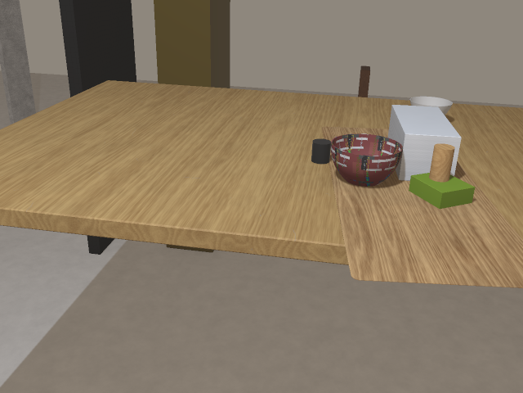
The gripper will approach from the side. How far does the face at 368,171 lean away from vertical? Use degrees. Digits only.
19

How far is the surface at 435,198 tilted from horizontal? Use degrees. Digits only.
90

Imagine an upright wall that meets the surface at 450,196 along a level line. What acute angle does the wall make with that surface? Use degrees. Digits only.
0

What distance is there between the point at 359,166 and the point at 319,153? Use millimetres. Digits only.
131

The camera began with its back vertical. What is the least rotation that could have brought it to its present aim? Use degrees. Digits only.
24

